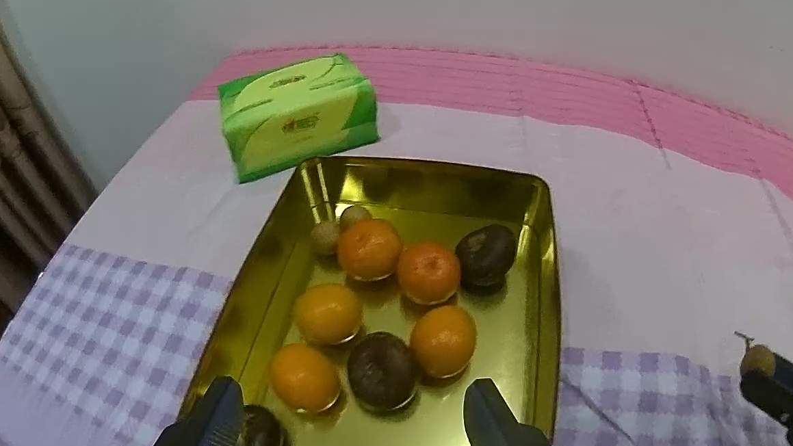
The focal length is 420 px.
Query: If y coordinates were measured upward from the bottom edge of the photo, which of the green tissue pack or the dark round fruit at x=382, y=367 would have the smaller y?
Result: the dark round fruit
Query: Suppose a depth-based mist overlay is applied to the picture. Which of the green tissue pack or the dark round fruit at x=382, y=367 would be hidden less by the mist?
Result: the dark round fruit
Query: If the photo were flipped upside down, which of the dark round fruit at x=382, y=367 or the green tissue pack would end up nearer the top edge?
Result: the dark round fruit
